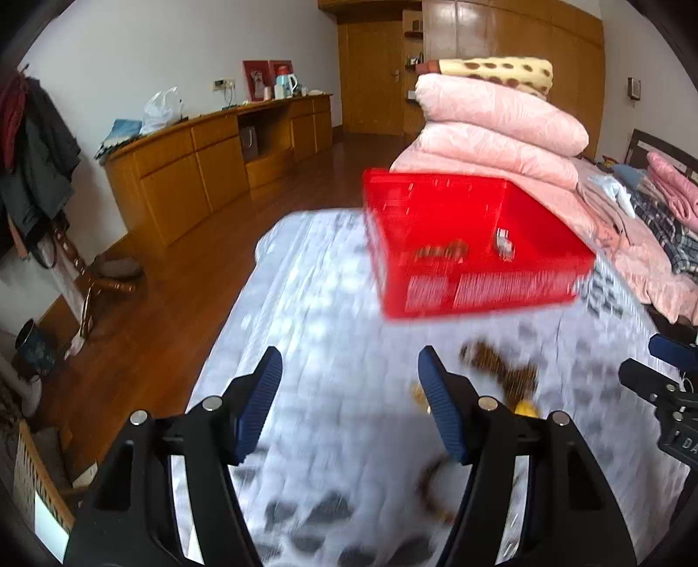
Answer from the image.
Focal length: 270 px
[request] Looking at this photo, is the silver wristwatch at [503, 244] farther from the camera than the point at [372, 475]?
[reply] yes
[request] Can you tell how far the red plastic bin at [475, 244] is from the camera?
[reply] 33.1 centimeters
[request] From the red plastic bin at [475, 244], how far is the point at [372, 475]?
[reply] 30.3 centimeters
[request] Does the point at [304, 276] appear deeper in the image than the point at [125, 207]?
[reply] no
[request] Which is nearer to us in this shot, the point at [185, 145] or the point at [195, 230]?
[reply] the point at [185, 145]
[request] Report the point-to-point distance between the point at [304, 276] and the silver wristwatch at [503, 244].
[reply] 26.0 centimeters
